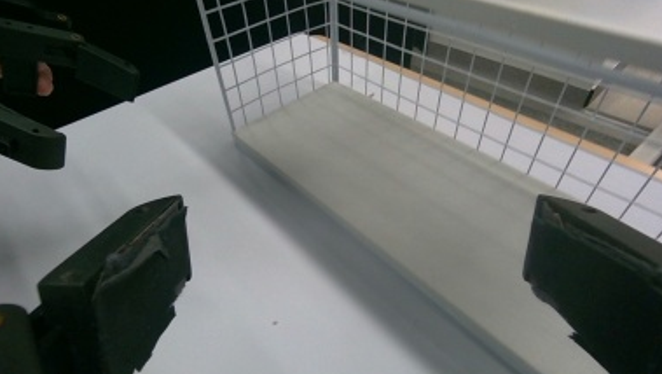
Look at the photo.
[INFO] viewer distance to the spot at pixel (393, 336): 25.9 cm.
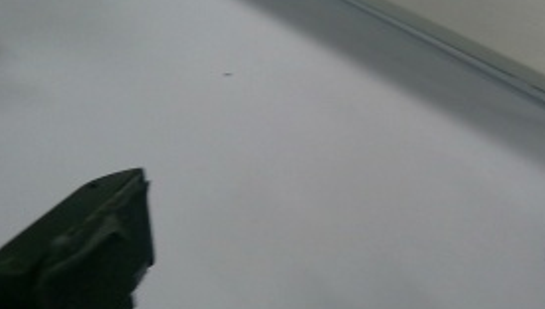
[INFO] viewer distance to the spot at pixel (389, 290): 16.9 cm.
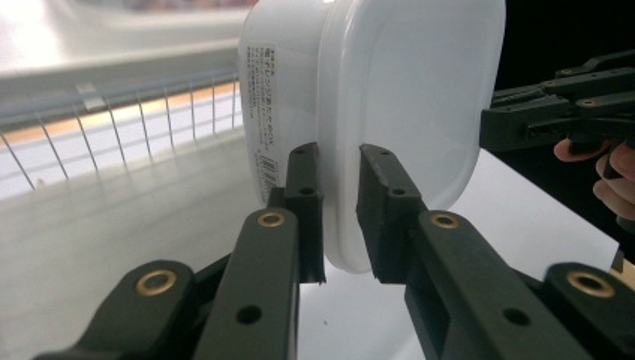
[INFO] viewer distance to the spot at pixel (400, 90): 14.9 cm.
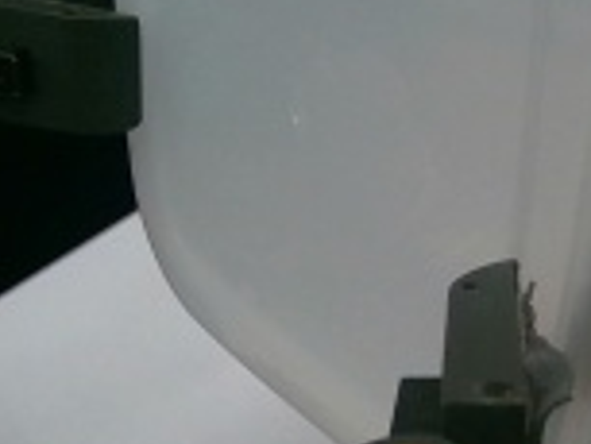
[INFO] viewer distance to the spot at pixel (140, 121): 19.7 cm.
